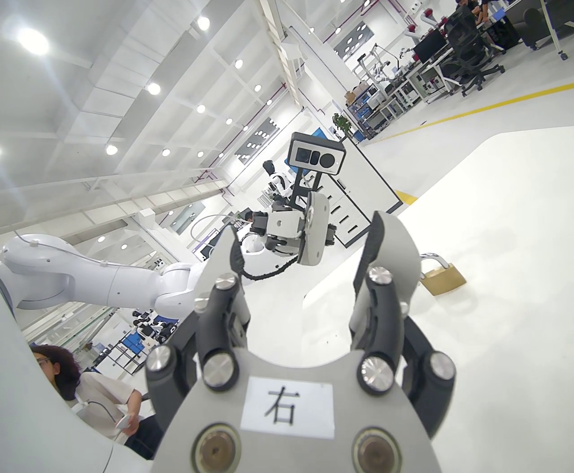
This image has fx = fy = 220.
The tabletop seen at x=494, y=201 appears at a camera distance of 307 mm.
Taking the brass padlock seen at x=442, y=278 as the reference, pixel x=327, y=309 is farther away by 194 mm.
Measured from the camera, the farther of pixel x=342, y=67 and pixel x=80, y=261 is pixel x=342, y=67.
The scene depth at pixel x=109, y=74 is 2652 mm.
The camera sees pixel x=421, y=224 at a depth of 412 mm.
The z-distance from the camera to pixel x=359, y=132 is 5409 mm.
